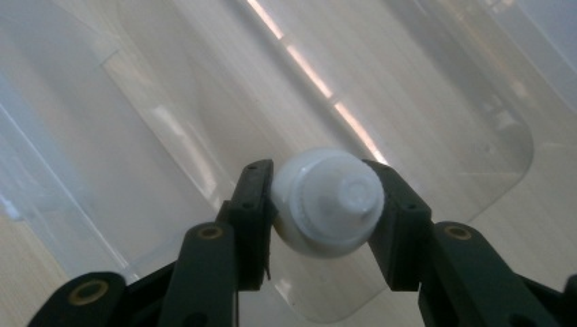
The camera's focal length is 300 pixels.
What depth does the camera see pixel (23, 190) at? 185 millimeters
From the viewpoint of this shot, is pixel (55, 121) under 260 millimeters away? Yes
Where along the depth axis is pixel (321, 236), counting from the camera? 77 millimeters
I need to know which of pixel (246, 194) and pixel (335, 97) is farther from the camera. Pixel (335, 97)
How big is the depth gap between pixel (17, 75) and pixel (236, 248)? 119 millimeters
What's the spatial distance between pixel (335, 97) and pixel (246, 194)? 116 millimeters
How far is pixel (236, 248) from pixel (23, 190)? 194 millimeters
